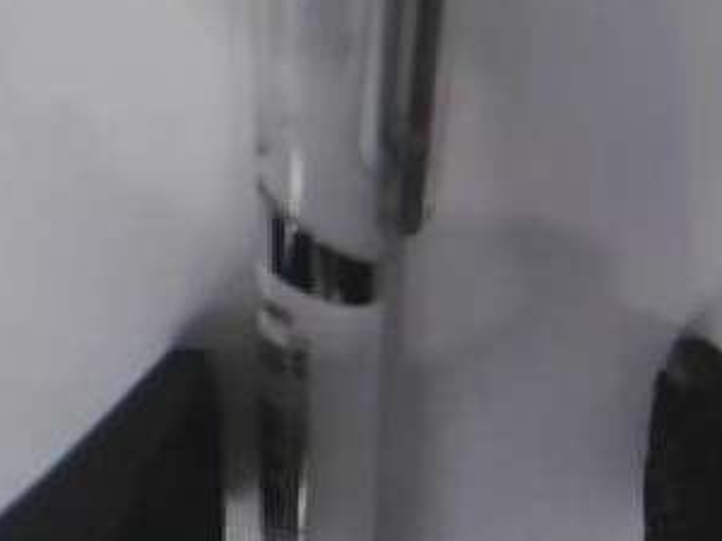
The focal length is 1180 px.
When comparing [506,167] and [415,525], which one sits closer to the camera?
[506,167]

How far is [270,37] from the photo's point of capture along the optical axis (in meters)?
0.094

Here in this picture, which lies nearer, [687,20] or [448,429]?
[687,20]

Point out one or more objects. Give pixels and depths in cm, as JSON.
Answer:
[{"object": "pen", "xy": [328, 207], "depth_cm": 9.9}]

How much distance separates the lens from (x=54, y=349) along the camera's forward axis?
4.77 inches

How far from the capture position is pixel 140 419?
10.4 centimetres

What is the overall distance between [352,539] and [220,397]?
19 mm

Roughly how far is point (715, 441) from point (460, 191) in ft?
0.102

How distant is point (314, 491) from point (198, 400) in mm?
15

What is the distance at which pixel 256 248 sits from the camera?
4.44 inches

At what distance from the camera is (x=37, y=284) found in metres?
0.117

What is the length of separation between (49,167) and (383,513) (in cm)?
5.1

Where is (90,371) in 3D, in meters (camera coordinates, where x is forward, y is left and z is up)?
(0.122, 0.027, -0.010)

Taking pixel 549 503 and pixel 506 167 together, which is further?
pixel 549 503

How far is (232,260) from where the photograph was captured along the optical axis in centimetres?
11.4

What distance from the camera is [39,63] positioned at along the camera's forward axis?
0.343 feet

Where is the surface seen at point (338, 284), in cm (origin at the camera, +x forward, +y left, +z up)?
(10.4, 0.2, -0.1)

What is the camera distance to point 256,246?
11.3cm
